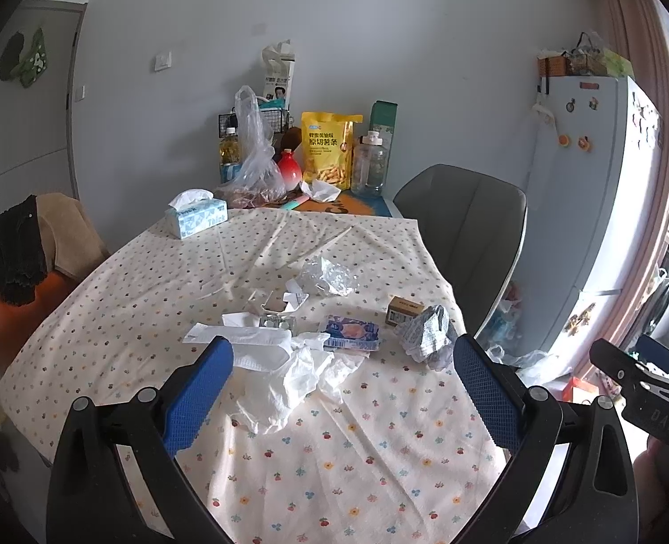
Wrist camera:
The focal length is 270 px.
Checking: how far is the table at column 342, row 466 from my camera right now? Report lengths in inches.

The table at column 342, row 466 sits about 7.8 in away.

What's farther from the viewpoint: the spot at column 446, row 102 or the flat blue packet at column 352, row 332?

The spot at column 446, row 102.

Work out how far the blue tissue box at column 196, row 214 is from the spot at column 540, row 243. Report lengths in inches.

Straight line: 52.1 in.

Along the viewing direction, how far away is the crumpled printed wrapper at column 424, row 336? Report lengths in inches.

Its depth is about 11.0 in.

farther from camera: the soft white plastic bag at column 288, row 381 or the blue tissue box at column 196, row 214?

The blue tissue box is further.

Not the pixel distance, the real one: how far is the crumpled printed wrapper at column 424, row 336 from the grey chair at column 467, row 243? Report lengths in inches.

The distance is about 25.1 in.

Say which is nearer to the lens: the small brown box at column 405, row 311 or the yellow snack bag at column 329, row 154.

The closer one is the small brown box.

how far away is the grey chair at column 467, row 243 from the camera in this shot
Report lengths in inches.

Depth: 31.7 in.

